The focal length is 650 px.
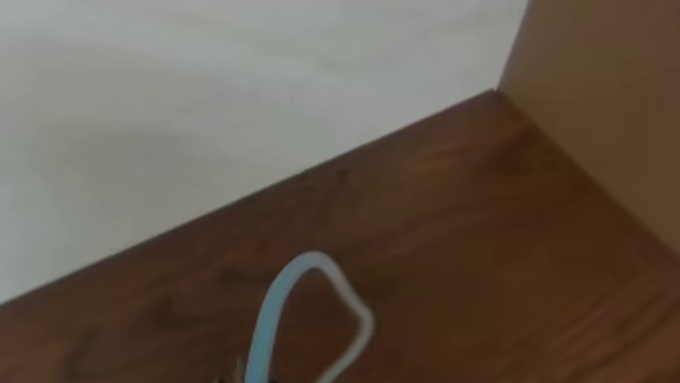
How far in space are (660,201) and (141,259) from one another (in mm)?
505

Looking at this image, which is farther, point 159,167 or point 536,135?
point 536,135

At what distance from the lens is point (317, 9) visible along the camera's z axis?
539mm

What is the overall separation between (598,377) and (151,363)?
1.268ft

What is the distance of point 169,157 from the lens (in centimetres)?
55.6

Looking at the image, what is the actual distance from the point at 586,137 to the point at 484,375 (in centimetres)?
28.9

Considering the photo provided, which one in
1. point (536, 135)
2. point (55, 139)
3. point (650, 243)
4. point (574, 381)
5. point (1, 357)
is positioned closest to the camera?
point (55, 139)

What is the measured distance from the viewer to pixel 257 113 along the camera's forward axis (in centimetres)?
58.5

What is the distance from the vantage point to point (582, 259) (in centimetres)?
67.3

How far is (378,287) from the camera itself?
0.626 meters

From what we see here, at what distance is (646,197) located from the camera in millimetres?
693

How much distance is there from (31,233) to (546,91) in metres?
0.549

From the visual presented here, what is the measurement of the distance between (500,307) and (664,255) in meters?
0.180

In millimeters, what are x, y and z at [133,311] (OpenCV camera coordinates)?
(-191, 111, 578)

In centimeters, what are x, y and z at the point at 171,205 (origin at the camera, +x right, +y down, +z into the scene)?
(-16.2, 1.3, 60.9)

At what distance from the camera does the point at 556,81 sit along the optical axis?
73.0 centimetres

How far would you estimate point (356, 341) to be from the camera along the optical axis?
1.926 feet

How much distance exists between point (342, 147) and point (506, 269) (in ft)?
0.676

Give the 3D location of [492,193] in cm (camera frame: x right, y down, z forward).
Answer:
(15.4, 0.3, 71.2)

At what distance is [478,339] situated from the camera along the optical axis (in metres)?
0.605

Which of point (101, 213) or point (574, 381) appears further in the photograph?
point (574, 381)

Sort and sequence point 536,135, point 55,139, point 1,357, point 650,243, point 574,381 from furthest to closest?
point 536,135 → point 650,243 → point 574,381 → point 1,357 → point 55,139

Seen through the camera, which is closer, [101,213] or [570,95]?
[101,213]
